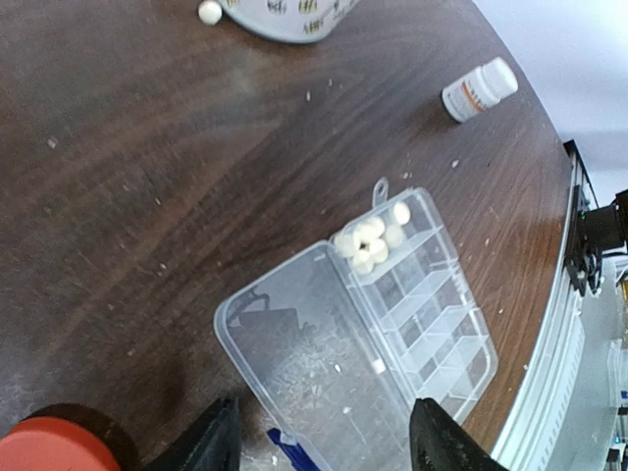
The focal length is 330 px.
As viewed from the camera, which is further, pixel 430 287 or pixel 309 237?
pixel 430 287

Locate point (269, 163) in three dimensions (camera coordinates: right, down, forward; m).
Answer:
(-0.025, -0.038, 0.149)

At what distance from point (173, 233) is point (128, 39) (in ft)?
0.34

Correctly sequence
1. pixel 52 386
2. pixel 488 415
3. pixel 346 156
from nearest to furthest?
pixel 52 386
pixel 346 156
pixel 488 415

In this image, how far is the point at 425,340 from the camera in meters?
0.17

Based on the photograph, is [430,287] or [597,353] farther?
[597,353]

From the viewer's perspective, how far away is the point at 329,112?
0.17 m

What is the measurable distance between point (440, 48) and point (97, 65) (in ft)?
0.95

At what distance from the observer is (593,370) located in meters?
0.35

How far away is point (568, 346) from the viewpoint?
0.30 meters

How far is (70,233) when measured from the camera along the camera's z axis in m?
0.10

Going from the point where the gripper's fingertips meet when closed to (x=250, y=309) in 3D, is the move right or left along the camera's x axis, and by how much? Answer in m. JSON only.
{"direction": "left", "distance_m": 0.031}

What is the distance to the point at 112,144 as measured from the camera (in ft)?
0.37

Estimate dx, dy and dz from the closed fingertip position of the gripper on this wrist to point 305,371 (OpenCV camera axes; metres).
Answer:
(-0.009, 0.002, 0.045)

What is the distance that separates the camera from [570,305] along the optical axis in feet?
1.04

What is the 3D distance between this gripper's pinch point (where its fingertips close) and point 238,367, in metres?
0.05

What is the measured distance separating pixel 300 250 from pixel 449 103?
186mm

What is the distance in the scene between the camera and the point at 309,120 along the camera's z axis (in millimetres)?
167

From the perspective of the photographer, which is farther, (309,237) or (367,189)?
(367,189)

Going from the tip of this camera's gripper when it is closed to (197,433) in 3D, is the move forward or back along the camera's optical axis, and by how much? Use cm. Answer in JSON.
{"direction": "back", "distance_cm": 2.3}

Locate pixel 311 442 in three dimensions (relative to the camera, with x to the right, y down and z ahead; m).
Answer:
(-0.005, 0.088, 0.131)

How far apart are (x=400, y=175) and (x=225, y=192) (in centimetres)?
10.9

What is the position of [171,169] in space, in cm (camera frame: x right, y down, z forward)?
(-6.3, -3.2, 12.5)

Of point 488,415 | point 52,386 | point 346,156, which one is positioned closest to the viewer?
point 52,386

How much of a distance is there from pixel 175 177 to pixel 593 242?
476mm

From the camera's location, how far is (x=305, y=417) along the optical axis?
0.435 ft

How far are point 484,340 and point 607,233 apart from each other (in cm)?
30.5
